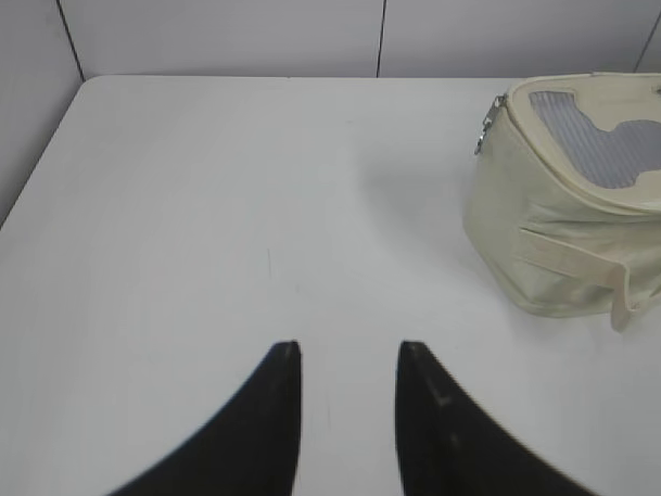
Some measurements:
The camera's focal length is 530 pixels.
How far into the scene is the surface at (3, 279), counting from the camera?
About 18.2 in.

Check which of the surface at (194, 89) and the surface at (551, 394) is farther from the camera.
The surface at (194, 89).

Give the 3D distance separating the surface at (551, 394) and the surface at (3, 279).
About 17.8 in.

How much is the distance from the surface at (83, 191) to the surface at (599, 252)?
About 18.7 in.

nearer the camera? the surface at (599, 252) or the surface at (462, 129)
The surface at (599, 252).

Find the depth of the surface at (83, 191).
About 21.4 in.

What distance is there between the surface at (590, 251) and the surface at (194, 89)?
About 20.4 in.

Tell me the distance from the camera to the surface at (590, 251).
About 14.9 in.

